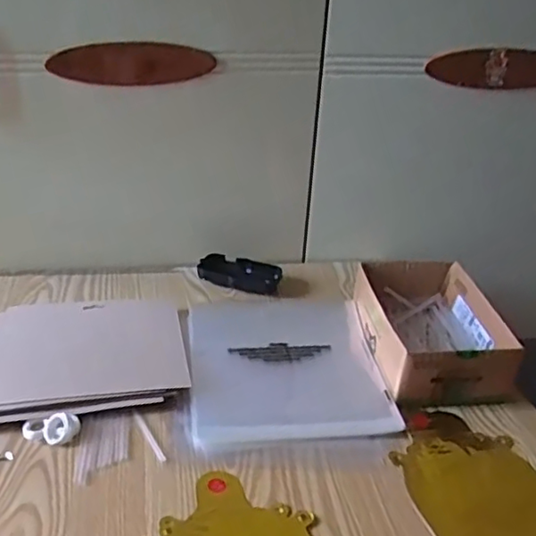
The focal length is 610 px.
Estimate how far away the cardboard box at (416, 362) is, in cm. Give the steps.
Opposite edges: (364, 338), (516, 338)
True span ≈ 17.4 cm
Span in pixels = 516 - 364 = 152 px
Distance from the camera = focal length * true span / span in pixels = 610 * 17.4 / 152 = 69.8 cm
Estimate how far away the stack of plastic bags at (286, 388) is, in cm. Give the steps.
Opposite edges: (191, 418), (403, 418)
True span ≈ 23.4 cm
Span in pixels = 403 - 191 = 212 px
Distance from the camera = focal length * true span / span in pixels = 610 * 23.4 / 212 = 67.3 cm
